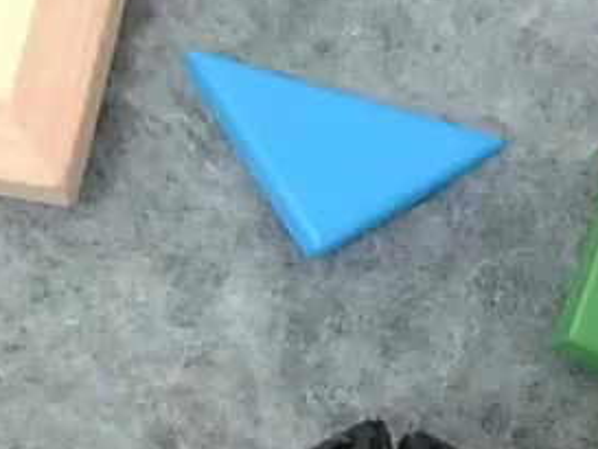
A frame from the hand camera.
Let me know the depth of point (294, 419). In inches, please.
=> 5.7in
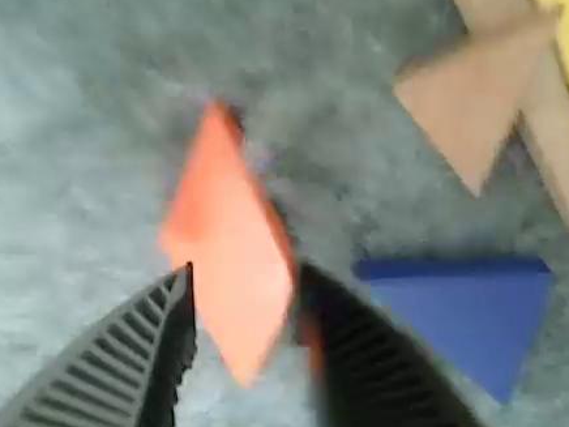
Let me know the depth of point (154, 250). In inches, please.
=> 5.5in
